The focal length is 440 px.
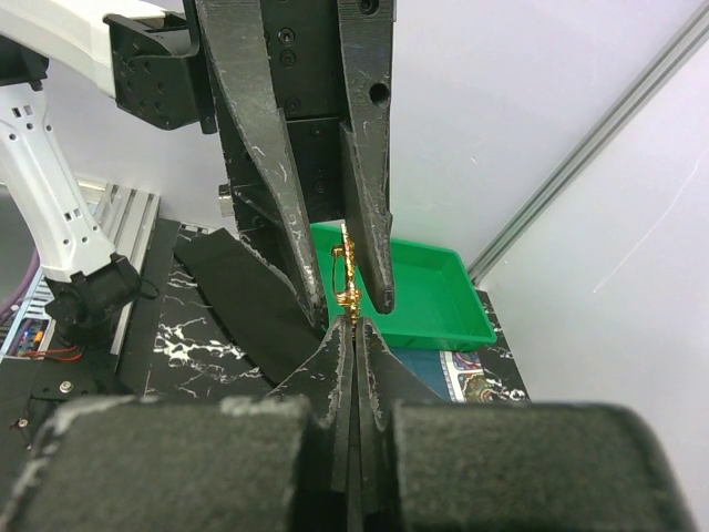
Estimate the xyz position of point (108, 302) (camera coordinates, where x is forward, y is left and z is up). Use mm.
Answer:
(495, 289, -36)

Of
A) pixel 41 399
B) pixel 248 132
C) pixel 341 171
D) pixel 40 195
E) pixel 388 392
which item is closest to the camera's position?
pixel 388 392

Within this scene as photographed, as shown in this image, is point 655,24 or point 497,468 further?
point 655,24

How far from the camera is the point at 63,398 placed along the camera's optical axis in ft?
1.681

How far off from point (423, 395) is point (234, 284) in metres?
0.686

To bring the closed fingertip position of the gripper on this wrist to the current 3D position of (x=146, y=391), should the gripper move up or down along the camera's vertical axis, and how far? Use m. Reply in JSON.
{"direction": "down", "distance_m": 0.141}

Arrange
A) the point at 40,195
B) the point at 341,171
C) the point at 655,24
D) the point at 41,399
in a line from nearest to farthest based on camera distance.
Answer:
the point at 341,171, the point at 40,195, the point at 41,399, the point at 655,24

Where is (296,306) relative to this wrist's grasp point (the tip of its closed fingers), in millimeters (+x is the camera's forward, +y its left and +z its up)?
(601, 106, -42)

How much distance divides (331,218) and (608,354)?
699 mm

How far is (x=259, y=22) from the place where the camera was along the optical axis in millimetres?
154

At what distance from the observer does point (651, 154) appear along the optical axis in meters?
0.716

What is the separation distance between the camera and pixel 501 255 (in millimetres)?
1009

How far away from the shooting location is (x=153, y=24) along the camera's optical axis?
0.280m

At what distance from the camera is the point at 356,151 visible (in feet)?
0.531

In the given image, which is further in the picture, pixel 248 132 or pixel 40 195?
pixel 40 195

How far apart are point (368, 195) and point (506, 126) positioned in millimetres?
719

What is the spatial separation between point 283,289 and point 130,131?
1.183 ft

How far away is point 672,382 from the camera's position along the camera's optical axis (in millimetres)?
631

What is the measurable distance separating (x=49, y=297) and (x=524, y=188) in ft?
2.804

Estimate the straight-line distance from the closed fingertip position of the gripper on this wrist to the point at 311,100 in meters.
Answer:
0.099

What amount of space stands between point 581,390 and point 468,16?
0.651 meters

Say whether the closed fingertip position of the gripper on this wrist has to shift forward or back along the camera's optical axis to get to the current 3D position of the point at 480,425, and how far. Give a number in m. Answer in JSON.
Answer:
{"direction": "back", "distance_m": 0.116}

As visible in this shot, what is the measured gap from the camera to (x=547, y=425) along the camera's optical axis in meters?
0.033

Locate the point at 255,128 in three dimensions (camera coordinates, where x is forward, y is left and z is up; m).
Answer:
(0.155, 0.037, 0.051)

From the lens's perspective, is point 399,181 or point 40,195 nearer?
point 40,195

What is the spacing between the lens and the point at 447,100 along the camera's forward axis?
28.79 inches

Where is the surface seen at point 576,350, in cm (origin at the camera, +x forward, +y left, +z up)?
(79.0, -39.9, -14.7)
